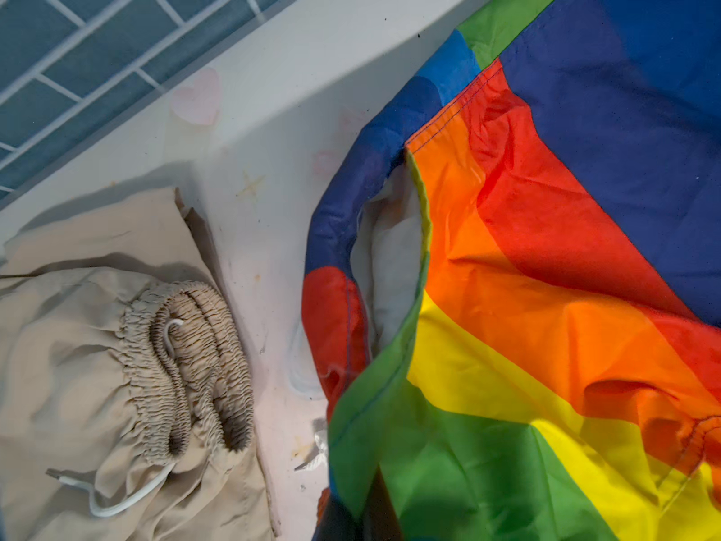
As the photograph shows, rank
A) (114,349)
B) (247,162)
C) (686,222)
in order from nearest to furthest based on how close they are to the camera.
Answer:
1. (686,222)
2. (114,349)
3. (247,162)

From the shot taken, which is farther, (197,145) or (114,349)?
(197,145)

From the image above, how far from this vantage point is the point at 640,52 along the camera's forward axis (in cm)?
20.1

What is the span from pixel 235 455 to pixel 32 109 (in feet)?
1.132

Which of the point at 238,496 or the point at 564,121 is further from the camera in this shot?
the point at 238,496

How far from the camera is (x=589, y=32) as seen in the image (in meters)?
0.206

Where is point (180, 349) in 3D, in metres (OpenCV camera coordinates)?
(-0.151, 0.062, 0.247)

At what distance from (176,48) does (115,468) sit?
13.07 inches

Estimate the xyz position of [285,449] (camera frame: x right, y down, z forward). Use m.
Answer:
(-0.064, 0.143, 0.247)

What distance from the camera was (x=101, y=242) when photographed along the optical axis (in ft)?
0.882

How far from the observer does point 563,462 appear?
0.167 metres

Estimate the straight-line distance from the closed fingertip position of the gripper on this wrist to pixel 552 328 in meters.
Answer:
0.148

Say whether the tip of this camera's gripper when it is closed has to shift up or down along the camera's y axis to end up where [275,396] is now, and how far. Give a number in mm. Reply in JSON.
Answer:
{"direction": "down", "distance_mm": 43}

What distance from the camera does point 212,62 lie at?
0.288m

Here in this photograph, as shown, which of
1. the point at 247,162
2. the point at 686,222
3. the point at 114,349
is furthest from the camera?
the point at 247,162

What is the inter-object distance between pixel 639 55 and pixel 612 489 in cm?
24.1

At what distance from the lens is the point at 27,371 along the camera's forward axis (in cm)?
24.5

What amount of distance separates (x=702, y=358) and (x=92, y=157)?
50.0cm

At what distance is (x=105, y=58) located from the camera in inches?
10.58

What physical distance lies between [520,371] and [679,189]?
0.138 metres

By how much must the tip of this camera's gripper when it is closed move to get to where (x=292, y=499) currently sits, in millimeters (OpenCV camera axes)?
(-55, 124, 153)

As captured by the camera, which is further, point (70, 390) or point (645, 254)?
point (70, 390)

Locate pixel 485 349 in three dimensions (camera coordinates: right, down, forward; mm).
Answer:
(78, 47, 189)

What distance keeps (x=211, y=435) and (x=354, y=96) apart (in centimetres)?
27.3

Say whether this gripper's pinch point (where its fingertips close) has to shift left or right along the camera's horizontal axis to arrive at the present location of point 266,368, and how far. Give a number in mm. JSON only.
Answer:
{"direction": "left", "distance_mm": 80}

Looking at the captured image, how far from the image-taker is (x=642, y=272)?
18.7cm

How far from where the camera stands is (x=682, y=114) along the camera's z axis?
0.635ft
